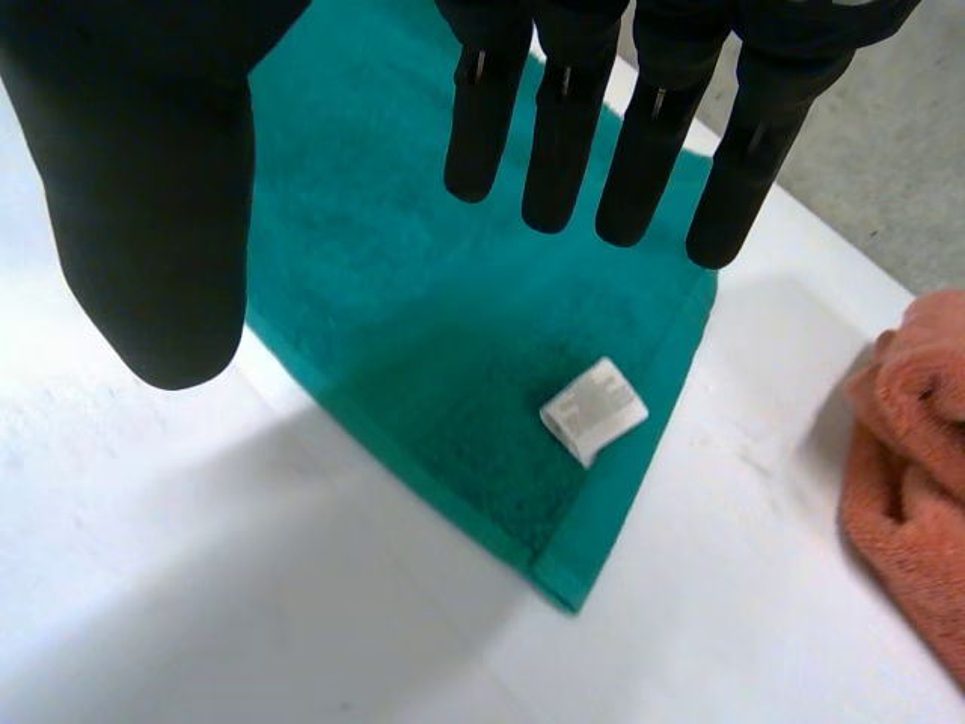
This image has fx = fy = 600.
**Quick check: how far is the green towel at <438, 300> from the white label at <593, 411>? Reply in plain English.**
A string stretched from the green towel at <438, 300> to the white label at <593, 411> would measure 7.0 centimetres.

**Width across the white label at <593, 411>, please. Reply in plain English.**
The real-world width of the white label at <593, 411> is close to 2.6 centimetres.

